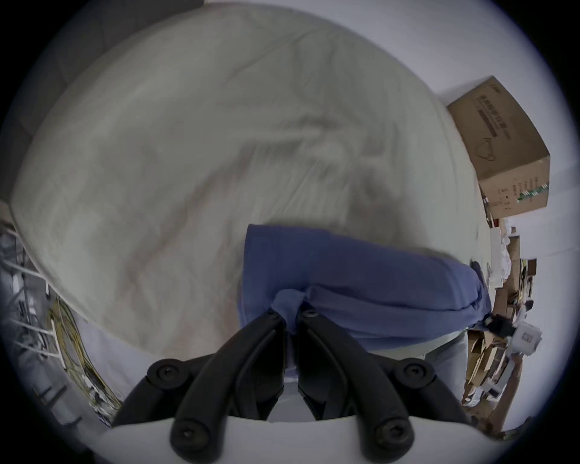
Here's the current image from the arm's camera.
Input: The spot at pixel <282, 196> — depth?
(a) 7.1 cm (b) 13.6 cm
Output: b
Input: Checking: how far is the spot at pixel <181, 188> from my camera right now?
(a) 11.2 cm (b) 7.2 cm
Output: a
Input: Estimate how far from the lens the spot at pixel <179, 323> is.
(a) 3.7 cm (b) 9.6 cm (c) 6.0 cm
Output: b
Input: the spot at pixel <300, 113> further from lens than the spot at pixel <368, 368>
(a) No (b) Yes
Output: b
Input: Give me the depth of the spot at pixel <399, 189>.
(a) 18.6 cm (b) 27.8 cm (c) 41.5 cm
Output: a
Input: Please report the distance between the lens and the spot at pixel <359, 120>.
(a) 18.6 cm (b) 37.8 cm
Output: a
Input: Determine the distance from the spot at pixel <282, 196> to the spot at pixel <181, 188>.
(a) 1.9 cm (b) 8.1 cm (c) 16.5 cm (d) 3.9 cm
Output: b
